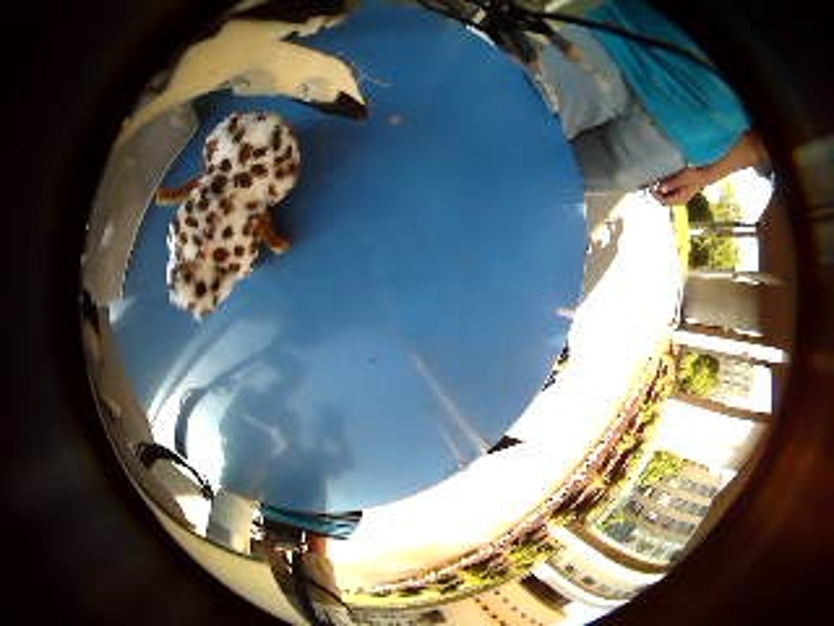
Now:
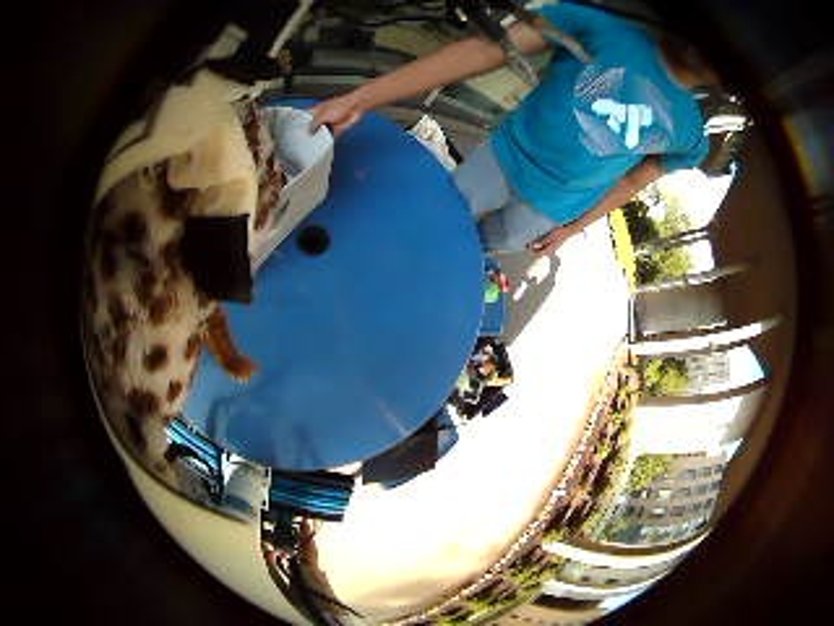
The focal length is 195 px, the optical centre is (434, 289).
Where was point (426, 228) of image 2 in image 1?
[495, 126]
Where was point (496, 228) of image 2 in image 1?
[598, 153]
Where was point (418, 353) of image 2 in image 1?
[475, 373]
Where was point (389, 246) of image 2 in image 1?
[421, 148]
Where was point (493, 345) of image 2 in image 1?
hidden
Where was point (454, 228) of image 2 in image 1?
[543, 139]
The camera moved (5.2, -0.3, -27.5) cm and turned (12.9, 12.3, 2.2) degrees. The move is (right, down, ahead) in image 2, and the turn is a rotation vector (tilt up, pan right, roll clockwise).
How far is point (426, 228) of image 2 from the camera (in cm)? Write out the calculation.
In image 1: (495, 126)
Lens distortion: too large to triangulate
Estimated depth ≈ 56.4 cm
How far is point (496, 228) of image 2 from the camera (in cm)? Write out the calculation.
In image 1: (598, 153)
Lens distortion: too large to triangulate
Estimated depth ≈ 71.2 cm
